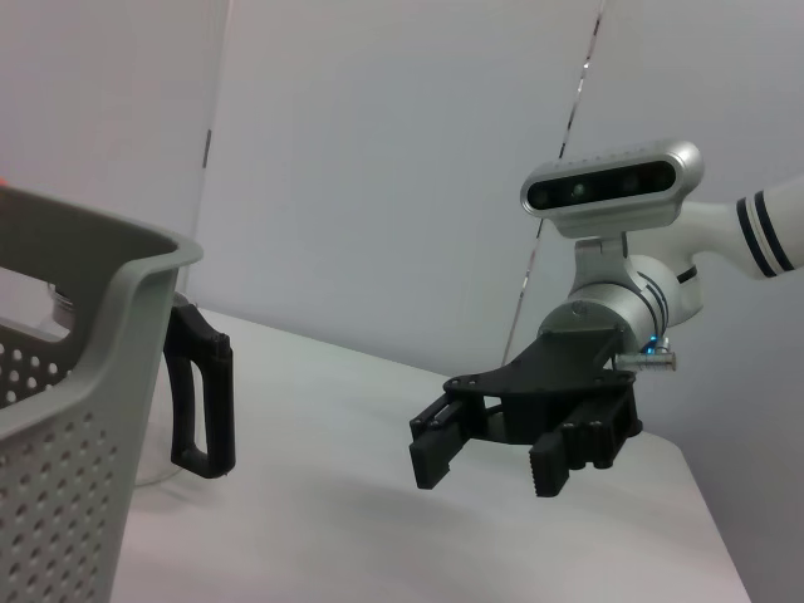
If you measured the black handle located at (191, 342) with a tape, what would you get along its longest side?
11 cm

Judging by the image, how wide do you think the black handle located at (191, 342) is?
4 cm

